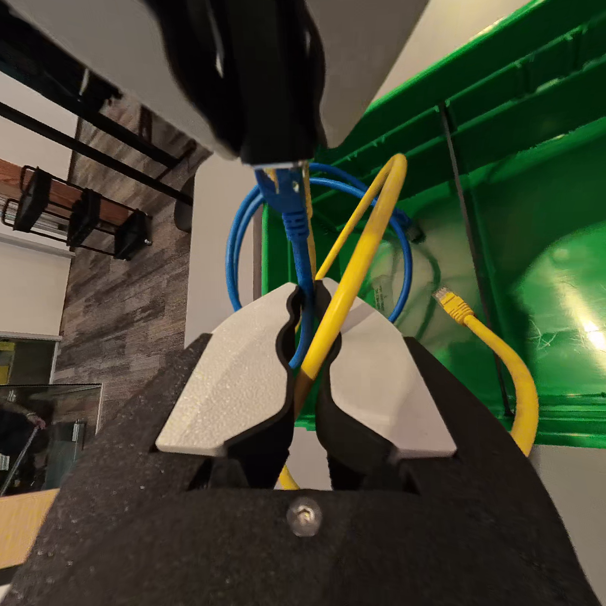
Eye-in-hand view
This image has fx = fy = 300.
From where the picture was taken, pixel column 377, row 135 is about 22.8 centimeters away.
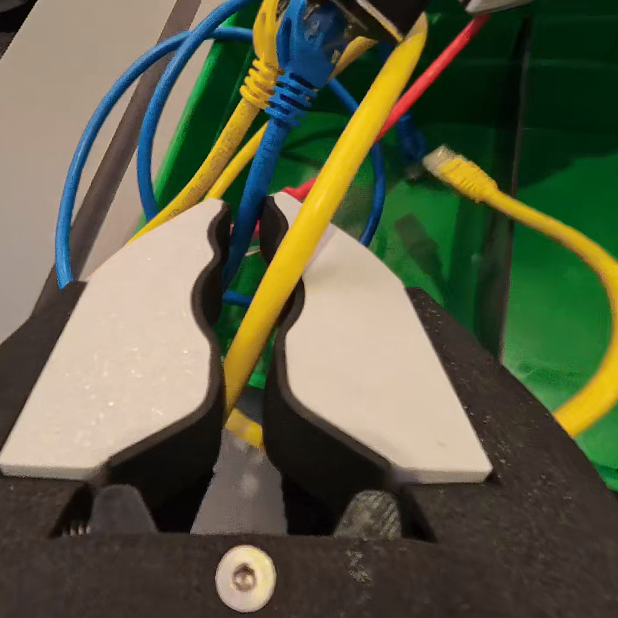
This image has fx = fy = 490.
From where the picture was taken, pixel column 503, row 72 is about 26.5 centimeters away.
